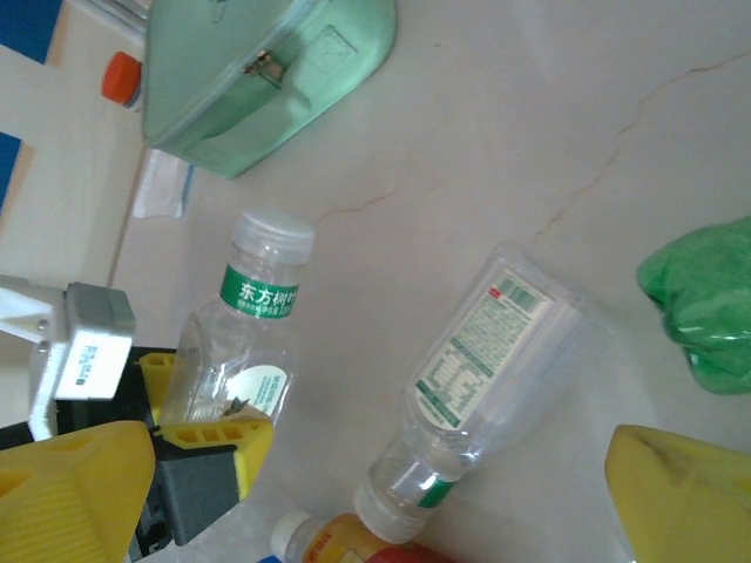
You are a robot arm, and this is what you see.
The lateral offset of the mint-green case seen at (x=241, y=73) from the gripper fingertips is 4.2in left.
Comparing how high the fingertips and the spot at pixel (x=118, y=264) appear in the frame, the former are lower.
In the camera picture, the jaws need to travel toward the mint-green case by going up.
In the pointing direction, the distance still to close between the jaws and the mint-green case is 12.4in.
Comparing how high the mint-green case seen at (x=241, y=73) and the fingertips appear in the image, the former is higher.
